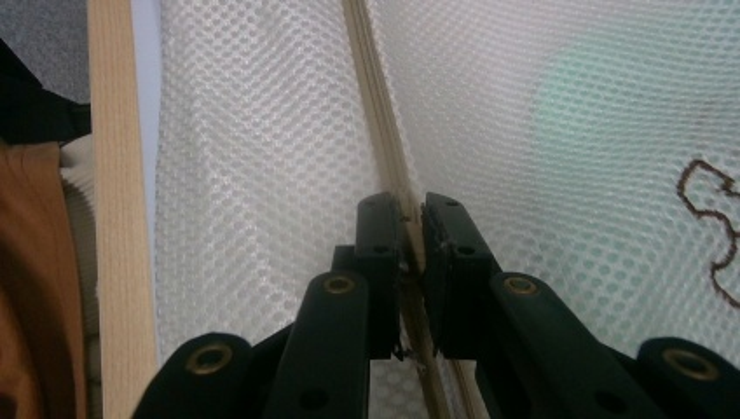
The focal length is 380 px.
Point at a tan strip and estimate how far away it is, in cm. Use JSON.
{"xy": [124, 281], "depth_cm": 13.9}
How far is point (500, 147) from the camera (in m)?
0.151
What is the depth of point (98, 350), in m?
0.183
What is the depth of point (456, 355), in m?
0.079
